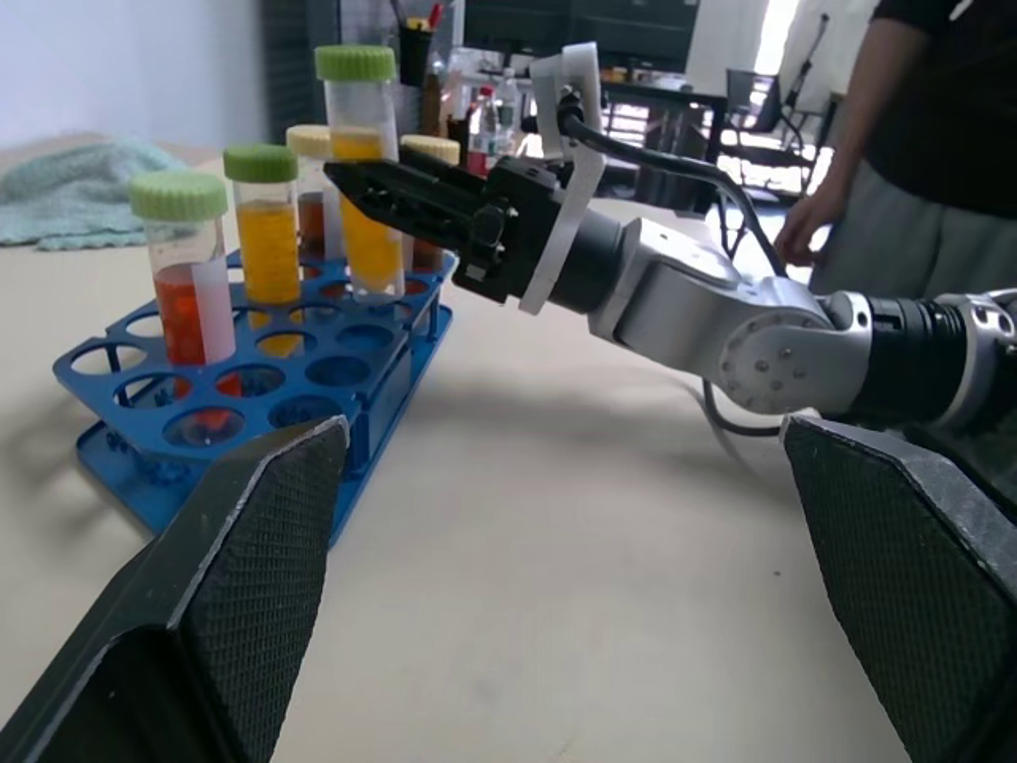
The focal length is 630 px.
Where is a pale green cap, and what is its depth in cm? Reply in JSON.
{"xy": [259, 162], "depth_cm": 29.2}
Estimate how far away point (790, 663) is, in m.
0.218
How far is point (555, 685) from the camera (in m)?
0.201
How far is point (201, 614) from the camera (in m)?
0.059
